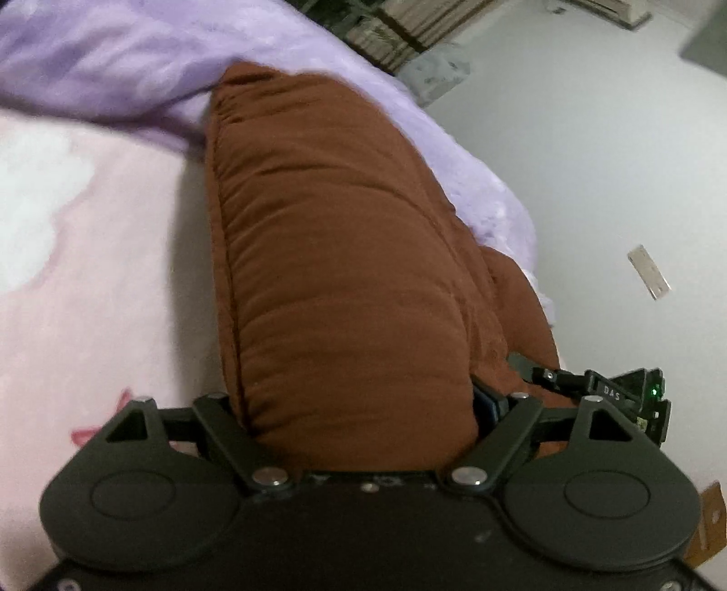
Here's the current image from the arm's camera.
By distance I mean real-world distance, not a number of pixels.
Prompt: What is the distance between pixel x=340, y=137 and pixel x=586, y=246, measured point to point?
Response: A string stretched from pixel x=340, y=137 to pixel x=586, y=246 would measure 158 cm.

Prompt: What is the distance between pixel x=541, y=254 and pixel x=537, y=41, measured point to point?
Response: A string stretched from pixel x=541, y=254 to pixel x=537, y=41 would measure 155 cm.

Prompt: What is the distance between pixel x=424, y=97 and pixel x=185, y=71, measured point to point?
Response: A string stretched from pixel x=424, y=97 to pixel x=185, y=71 would measure 229 cm.

